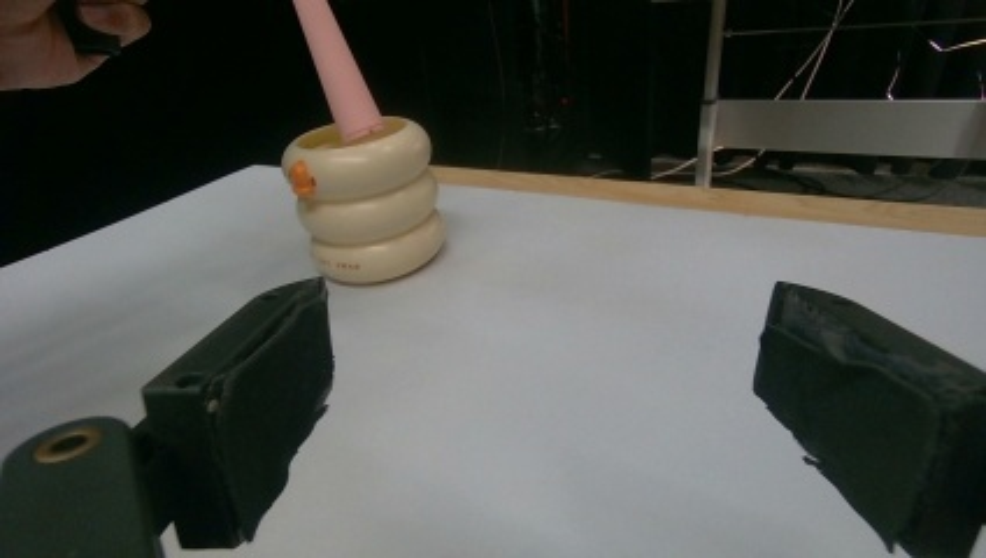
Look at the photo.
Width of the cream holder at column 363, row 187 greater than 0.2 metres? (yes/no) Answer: no
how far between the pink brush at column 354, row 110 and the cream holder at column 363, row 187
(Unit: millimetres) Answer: 54
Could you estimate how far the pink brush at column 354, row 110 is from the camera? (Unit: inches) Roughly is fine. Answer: 13
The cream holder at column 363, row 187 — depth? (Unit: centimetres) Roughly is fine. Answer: 32
